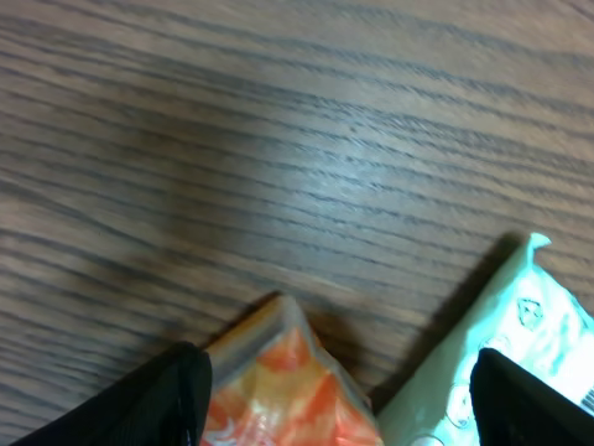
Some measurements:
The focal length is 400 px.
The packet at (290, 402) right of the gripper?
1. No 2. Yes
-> 1. No
